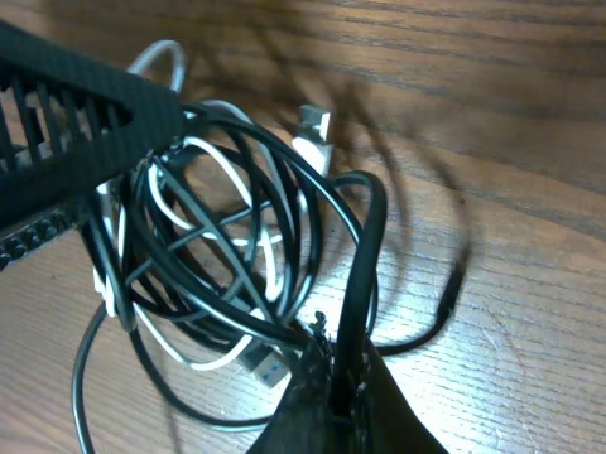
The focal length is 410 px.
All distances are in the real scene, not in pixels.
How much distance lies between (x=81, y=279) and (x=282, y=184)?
14.7 centimetres

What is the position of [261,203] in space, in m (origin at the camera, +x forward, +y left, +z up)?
(0.168, 0.016, 0.010)

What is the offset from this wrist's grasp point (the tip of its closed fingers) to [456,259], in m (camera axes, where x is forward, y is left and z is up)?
(0.065, -0.055, 0.022)

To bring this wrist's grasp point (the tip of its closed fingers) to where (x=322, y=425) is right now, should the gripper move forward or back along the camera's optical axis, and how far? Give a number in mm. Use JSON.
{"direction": "back", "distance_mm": 32}

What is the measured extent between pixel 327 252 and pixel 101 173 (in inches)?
3.94

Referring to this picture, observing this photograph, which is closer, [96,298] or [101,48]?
[101,48]

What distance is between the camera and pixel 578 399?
149 mm

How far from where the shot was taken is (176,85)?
7.79 inches

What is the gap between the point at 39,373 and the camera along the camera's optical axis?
0.864 ft

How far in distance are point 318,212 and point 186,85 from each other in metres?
0.093

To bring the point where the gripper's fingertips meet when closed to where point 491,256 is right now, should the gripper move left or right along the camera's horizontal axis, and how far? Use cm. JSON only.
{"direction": "right", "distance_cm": 6.7}

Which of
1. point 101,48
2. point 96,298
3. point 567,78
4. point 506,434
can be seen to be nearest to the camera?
point 567,78

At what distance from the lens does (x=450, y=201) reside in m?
0.158

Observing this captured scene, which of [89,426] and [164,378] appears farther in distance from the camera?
[89,426]

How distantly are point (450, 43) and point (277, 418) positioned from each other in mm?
144

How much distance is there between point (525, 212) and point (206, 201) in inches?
5.53

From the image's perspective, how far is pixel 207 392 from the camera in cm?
21.6

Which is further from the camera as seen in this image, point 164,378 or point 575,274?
point 164,378

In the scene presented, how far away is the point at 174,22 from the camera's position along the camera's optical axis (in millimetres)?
195

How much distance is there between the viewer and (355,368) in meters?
0.079

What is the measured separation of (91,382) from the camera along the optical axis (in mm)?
247

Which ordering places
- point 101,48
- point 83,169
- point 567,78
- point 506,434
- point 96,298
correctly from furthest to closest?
point 96,298, point 101,48, point 506,434, point 567,78, point 83,169

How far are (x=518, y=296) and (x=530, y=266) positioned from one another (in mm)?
13

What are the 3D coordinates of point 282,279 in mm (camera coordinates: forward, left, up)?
(184, 9, -23)

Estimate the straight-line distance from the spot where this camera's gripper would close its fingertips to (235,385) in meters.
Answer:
0.129

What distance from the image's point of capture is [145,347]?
0.227 meters

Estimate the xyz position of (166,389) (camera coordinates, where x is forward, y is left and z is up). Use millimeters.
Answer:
(226, 73, -87)
